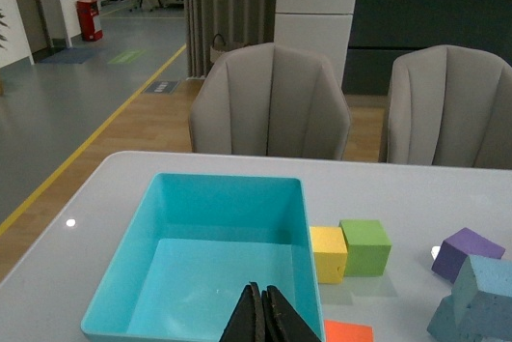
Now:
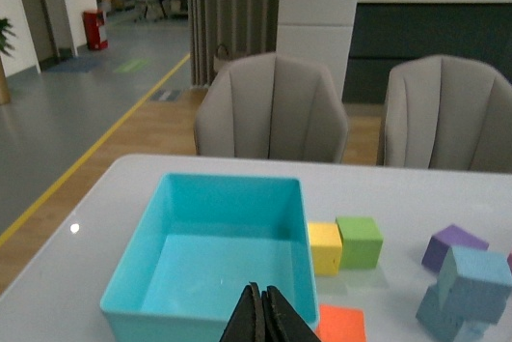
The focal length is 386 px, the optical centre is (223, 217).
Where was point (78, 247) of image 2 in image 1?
[65, 253]
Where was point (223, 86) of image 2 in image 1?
[219, 78]
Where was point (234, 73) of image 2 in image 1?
[231, 65]
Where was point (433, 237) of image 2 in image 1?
[445, 242]
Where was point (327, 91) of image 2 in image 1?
[328, 83]
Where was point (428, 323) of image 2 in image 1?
[441, 337]
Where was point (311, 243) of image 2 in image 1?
[314, 249]
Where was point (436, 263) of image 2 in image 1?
[448, 270]
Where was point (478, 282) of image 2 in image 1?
[500, 297]
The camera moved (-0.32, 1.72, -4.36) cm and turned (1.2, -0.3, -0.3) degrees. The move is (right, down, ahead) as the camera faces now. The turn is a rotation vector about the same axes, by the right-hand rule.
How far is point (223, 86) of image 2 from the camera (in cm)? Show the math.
Match in image 1: (219, 78)
Lens distortion: small
Without the rotation = (219, 78) rotated by (-1.2, 0.3, 0.3) degrees = (222, 87)
Shift in x = 222 - 223 = -1 px, too small to triangulate
Depth by eye: about 98.5 cm
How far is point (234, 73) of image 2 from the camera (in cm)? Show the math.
Match in image 1: (231, 65)
Lens distortion: small
Without the rotation = (231, 65) rotated by (-1.2, 0.3, 0.3) degrees = (234, 74)
Shift in y = 74 - 73 = 1 px, too small to triangulate
Depth by eye: about 98.4 cm
